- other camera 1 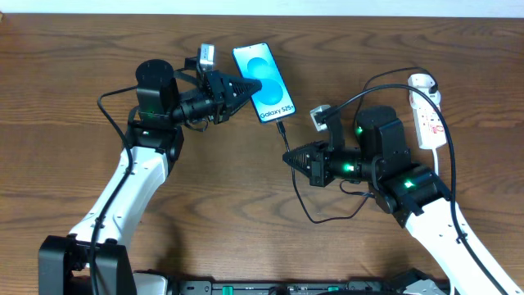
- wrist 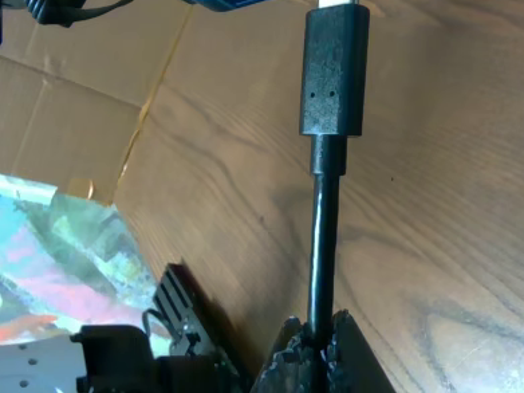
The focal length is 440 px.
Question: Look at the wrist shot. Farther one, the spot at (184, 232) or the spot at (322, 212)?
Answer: The spot at (184, 232).

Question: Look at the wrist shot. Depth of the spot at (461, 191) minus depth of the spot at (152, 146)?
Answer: Around -504 mm.

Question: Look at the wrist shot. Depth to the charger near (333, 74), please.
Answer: Around 81 mm.

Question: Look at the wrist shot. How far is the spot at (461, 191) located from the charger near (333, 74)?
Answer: Around 270 mm.

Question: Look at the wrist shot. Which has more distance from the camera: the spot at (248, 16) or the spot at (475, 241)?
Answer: The spot at (248, 16).

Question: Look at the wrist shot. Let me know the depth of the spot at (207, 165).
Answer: Around 635 mm.

